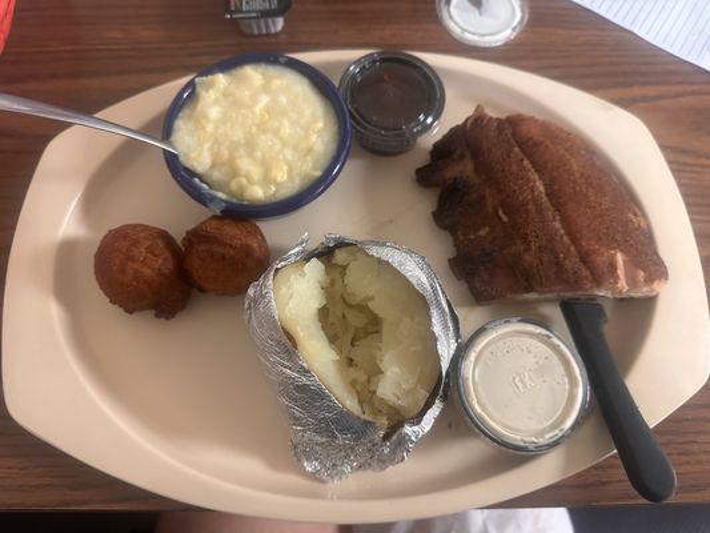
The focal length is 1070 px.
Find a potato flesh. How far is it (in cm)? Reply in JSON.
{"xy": [361, 332], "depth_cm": 52.3}
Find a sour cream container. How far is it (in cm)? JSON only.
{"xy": [521, 385], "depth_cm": 51.6}
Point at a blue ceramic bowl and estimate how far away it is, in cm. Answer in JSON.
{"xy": [272, 207], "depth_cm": 53.1}
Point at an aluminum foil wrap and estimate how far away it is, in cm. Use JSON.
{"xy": [315, 403], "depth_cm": 48.8}
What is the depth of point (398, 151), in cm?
58.5
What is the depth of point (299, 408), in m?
0.500
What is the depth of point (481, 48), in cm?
61.9
